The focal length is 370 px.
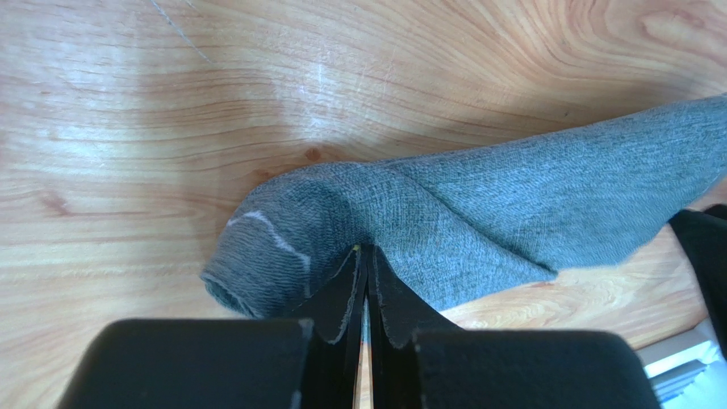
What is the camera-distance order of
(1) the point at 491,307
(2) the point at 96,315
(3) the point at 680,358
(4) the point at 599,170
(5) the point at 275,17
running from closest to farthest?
1. (5) the point at 275,17
2. (2) the point at 96,315
3. (4) the point at 599,170
4. (1) the point at 491,307
5. (3) the point at 680,358

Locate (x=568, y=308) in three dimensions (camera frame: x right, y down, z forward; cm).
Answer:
(15.6, 7.9, 28.6)

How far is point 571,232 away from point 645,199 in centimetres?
3.7

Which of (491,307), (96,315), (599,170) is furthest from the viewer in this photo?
(491,307)

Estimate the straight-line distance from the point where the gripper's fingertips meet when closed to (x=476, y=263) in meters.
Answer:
0.05

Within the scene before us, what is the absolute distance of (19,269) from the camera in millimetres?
113

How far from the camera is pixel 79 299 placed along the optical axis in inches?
4.93

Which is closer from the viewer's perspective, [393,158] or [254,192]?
[254,192]

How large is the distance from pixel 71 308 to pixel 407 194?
0.12 metres

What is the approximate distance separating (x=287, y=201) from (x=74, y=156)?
61mm

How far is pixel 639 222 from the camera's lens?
0.609 ft

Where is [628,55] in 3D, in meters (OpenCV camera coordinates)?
(0.121, -0.071, 0.170)

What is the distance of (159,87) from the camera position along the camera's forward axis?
0.10 meters

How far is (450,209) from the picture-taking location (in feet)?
0.49

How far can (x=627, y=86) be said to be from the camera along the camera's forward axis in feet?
0.59

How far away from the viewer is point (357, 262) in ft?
0.40

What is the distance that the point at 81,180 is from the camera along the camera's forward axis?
0.351ft

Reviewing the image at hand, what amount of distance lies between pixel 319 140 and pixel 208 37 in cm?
4.6

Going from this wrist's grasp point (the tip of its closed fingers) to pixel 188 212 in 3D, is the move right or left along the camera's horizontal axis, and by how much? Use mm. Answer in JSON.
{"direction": "left", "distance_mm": 61}

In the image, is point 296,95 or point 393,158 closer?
point 296,95

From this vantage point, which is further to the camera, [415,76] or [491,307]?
[491,307]

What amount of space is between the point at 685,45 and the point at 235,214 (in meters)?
0.23

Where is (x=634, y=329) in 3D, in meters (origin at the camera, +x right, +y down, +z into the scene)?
(0.274, 0.125, 0.376)

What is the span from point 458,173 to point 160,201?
0.350 ft

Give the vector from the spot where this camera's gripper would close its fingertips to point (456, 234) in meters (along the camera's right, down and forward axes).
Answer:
(0.036, -0.008, 0.001)

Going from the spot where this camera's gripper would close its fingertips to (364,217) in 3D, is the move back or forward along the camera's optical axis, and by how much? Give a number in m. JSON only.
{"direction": "back", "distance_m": 0.018}

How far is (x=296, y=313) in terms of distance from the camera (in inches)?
3.19
